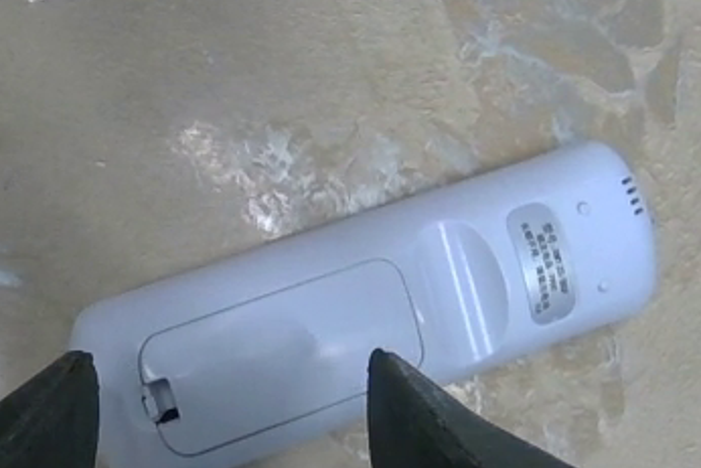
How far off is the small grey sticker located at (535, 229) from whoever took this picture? 18.0 cm.
